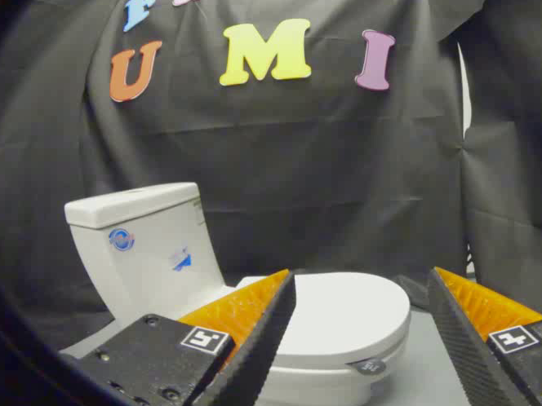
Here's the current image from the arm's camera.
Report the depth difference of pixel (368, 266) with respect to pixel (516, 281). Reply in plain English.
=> The depth offset of pixel (368, 266) relative to pixel (516, 281) is 59.8 cm.
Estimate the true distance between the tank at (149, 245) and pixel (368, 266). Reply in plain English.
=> Measured point to point, the tank at (149, 245) and pixel (368, 266) are 95.6 cm apart.
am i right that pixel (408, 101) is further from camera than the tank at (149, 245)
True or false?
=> True.
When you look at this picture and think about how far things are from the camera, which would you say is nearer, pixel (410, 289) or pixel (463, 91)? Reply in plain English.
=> Of pixel (410, 289) and pixel (463, 91), nearest the camera position is pixel (463, 91).
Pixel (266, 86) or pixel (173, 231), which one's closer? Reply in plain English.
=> Looking at pixel (173, 231) and pixel (266, 86), what sits nearer the lens is pixel (173, 231).
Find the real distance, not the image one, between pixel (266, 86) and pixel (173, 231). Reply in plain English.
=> Going straight from pixel (266, 86) to pixel (173, 231) covers 75.0 cm.
